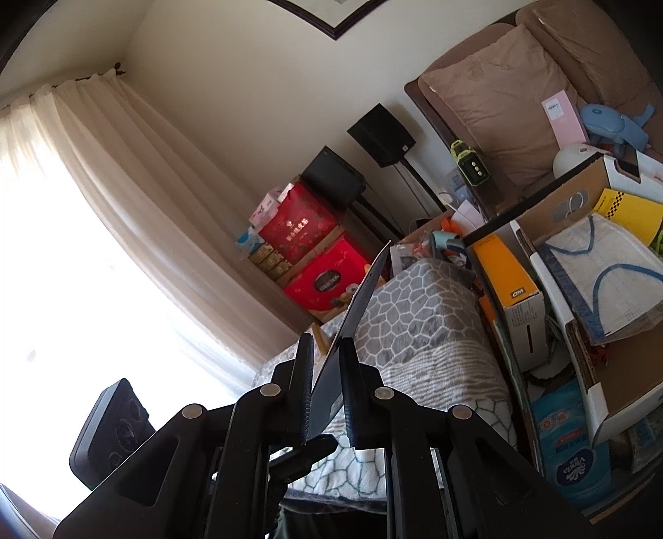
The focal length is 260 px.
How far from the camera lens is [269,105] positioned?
102.7 centimetres

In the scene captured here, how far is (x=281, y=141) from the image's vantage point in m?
1.122

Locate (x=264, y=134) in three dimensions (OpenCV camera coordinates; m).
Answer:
(-0.301, -0.707, 1.115)

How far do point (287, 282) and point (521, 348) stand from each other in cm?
89.9

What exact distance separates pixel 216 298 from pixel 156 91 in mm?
1390

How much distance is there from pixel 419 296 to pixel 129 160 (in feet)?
3.875

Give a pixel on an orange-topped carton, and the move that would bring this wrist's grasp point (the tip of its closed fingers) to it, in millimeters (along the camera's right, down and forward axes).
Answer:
(509, 282), offset (171, -30, 64)

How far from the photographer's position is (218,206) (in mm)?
1098

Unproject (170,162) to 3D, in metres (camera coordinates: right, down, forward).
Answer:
(-0.746, -0.548, 0.980)

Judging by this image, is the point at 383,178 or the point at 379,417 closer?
the point at 379,417

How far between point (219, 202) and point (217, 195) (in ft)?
0.166

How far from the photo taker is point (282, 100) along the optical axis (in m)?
1.004

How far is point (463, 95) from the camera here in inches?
23.69

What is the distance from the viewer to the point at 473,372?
0.761 ft

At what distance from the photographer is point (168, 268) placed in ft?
2.476

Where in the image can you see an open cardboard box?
[580, 216]

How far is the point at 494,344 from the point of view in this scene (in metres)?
0.302

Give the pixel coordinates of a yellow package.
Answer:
(630, 211)

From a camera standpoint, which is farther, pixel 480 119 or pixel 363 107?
pixel 363 107

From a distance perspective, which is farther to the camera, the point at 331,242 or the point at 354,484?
the point at 331,242
